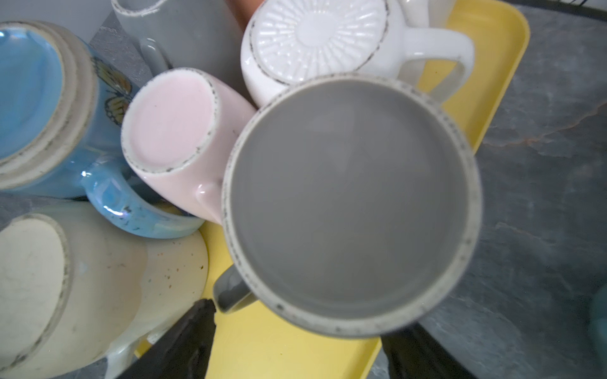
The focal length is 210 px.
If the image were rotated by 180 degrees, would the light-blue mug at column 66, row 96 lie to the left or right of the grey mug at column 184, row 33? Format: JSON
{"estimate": "right"}
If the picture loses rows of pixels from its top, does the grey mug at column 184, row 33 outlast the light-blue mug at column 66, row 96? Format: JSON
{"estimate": "no"}
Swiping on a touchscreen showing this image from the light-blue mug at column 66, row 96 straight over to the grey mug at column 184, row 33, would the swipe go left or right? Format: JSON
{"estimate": "right"}
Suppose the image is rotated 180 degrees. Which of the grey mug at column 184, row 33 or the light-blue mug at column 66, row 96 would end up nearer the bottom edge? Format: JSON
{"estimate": "the grey mug"}
